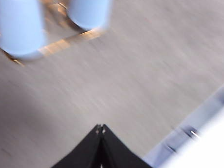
Input: Is the camera closer to the point at column 153, row 109 than to the point at column 16, row 141? Yes or no?
Output: no
Input: Now find how far the point at column 136, row 52 is from the point at column 153, row 109.
Output: About 14.1 centimetres, straight-line.
Input: The point at column 155, row 64 is how far from the point at column 16, row 141?
Output: It comes to 33.6 centimetres.
